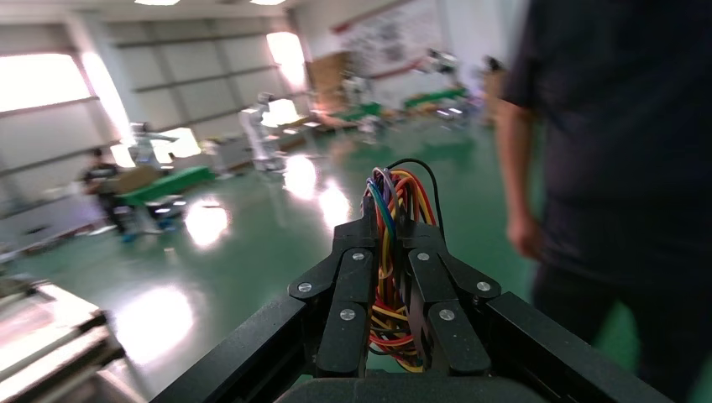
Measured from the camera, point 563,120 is 0.8 metres away.
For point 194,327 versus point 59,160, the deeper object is point 59,160.
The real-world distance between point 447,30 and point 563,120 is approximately 6.5 metres.
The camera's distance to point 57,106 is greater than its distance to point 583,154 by 4.5 metres.
